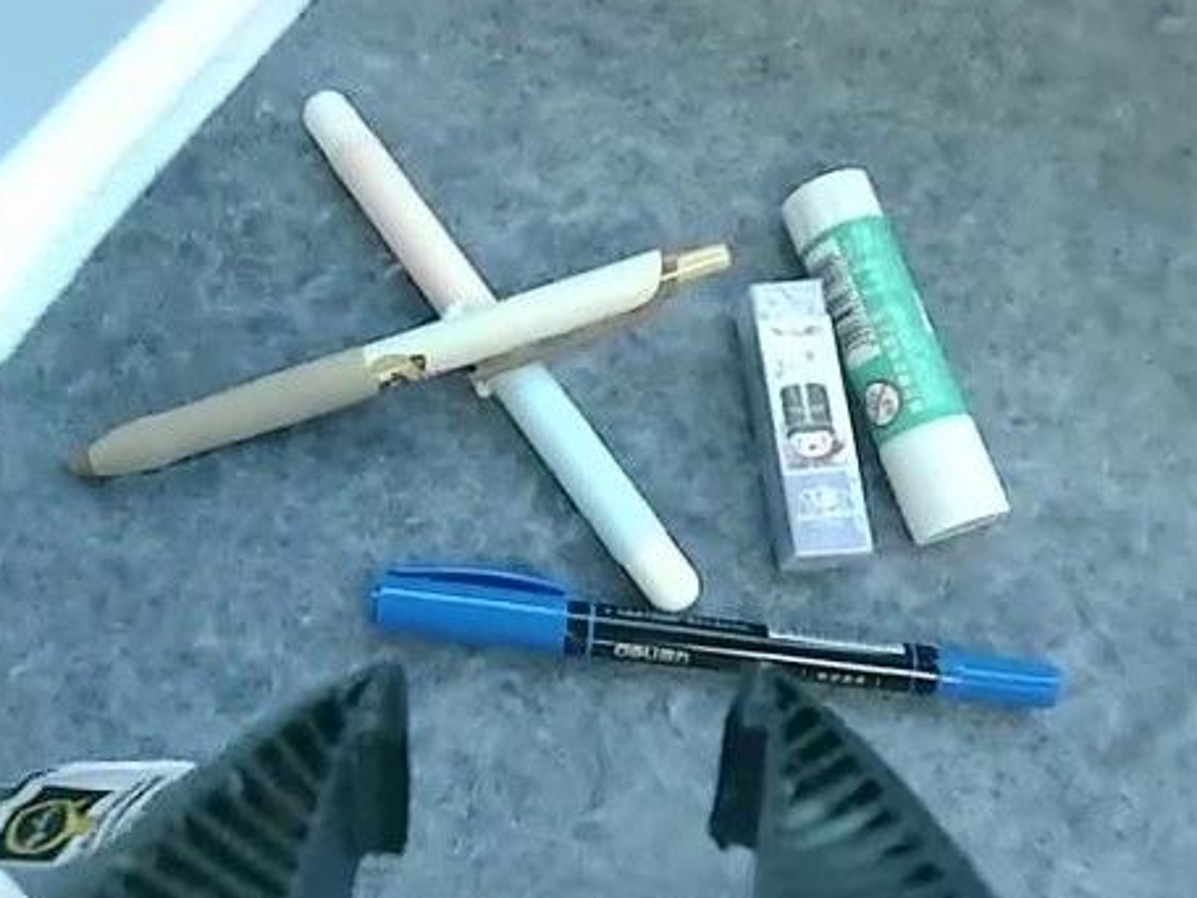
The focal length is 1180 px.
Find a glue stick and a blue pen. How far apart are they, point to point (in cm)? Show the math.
Glue stick: at (904, 355), depth ~ 24.6 cm
Blue pen: at (704, 639), depth ~ 23.7 cm
Difference across the image ~ 7.2 cm
Depth difference = 24.6 - 23.7 = 0.9 cm
Straight-line distance = sqrt(difference across the image**2 + depth difference**2) = sqrt(7.2**2 + 0.9**2) = 7.3 cm
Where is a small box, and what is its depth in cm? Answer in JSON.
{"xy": [804, 424], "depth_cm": 24.4}
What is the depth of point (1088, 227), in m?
0.276
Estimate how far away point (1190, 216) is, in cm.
27.7
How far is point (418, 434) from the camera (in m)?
0.258
